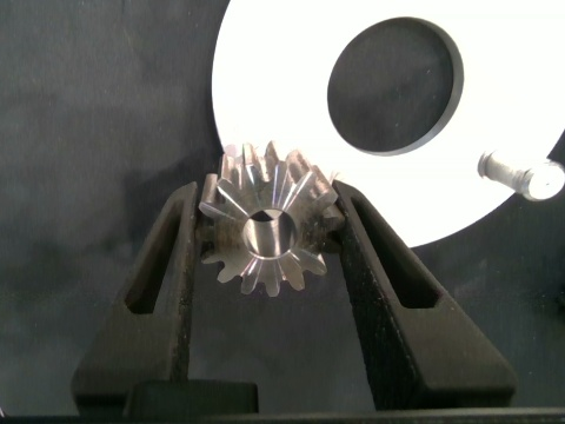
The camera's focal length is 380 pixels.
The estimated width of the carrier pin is 1.2 cm.
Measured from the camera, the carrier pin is 13.3 cm away.
